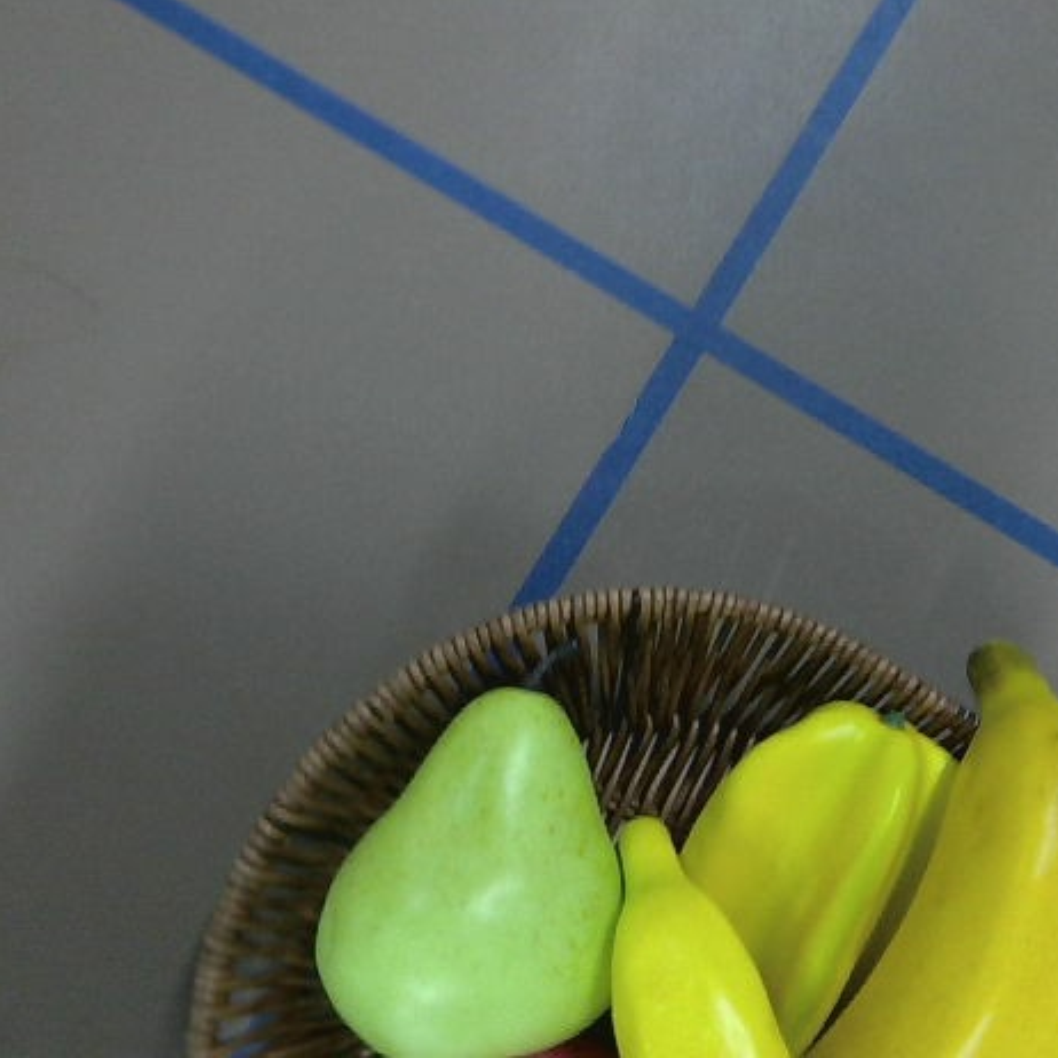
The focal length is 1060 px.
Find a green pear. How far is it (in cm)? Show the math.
Location: (477, 880)
Edges: (337, 872), (619, 872)
Apparent span = 619 − 337 = 282 px
Actual span ≈ 6.7 cm
Distance = focal length × actual span ÷ apparent span = 1060 × 6.7 ÷ 282 = 25.2 cm
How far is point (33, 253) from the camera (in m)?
0.314
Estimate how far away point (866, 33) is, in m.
0.349
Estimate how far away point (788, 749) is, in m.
0.265
